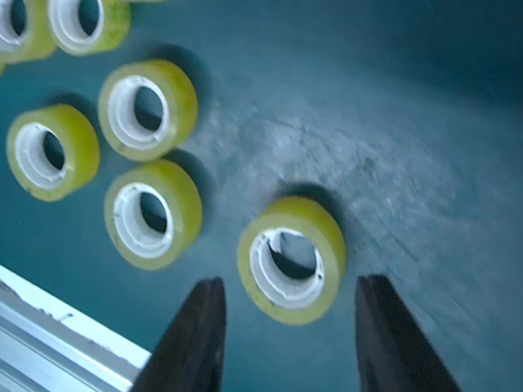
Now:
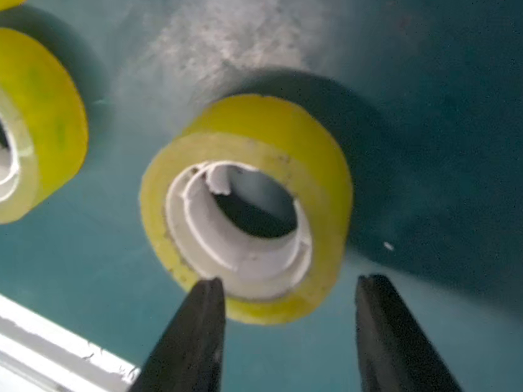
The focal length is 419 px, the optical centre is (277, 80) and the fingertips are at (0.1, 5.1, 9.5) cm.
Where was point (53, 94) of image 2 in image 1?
[189, 196]
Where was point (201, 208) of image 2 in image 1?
[266, 258]
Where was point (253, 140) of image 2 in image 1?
[294, 216]
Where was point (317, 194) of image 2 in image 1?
[326, 245]
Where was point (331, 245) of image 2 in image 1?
[334, 274]
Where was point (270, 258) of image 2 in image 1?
[302, 287]
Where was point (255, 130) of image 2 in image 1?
[295, 211]
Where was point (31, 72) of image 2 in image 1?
[180, 184]
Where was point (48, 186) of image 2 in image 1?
[182, 247]
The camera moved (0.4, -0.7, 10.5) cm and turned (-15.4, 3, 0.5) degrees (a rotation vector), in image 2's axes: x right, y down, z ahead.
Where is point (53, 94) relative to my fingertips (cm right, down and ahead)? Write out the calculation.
Same point in image 1: (189, 196)
Lens distortion: small
Corrected for the turn = (189, 196) rotated by (15.4, -3, -0.5) degrees = (170, 82)
Parallax in x = 170 − 53 = 117 px
Pixels from centre = 170 − 277 = -107 px
Depth = (focal length × move right − pixels from centre × move ahead) / parallax = (419 × 0.4 − (-107) × 10.5) / 117 = (167.6 − (-1123.5)) / 117 = 1291.1 / 117 = 11.0 cm
Right of the camera = (x − centre x) × depth / focal length = (53 − 277) × 11.0 / 419 = -5.9 cm
Down from the camera = (y − centre y) × depth / focal length = (94 − 80) × 11.0 / 419 = 0.4 cm
Offset = (right, down, depth) − fingertips = (-5.9, 0.4, 11.0) − (0.1, 5.1, 9.5) = (-6.0, -4.7, 1.5) cm
Is that point where the fingertips would close? no
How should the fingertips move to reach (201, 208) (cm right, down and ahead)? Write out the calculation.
Same point in image 1: (266, 258)
Lens distortion: small, but non-square pixels can throw off triangulation
Depth by eye ≈ 10.3 cm
Right of the camera ≈ -1.9 cm
Down from the camera ≈ 2.9 cm
Offset = (right, down, depth) − fingertips = (-1.9, 2.9, 10.3) − (0.1, 5.1, 9.5) = (-2.0, -2.2, 0.8) cm
Is that point where the fingertips would close? no
